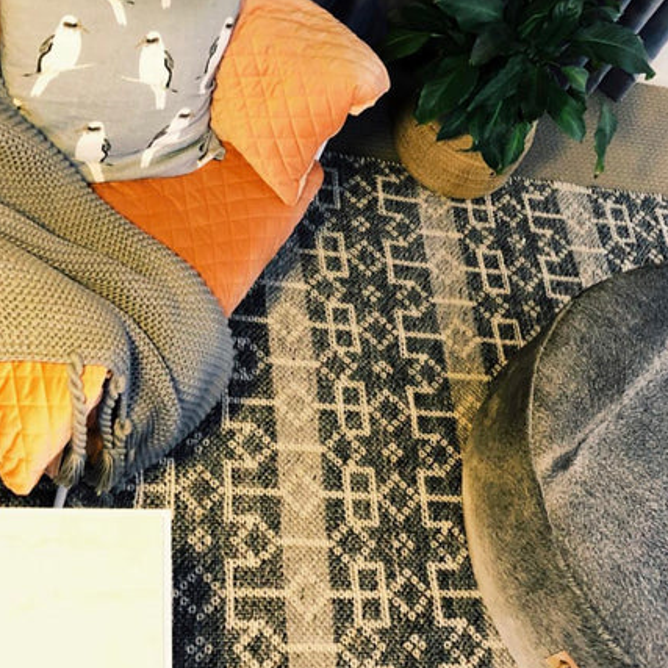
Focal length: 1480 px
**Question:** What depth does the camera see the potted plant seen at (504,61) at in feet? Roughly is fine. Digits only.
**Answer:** 9

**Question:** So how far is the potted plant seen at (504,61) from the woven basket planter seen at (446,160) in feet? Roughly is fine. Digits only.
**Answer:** 1

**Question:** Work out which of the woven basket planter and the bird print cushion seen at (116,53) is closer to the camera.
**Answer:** bird print cushion

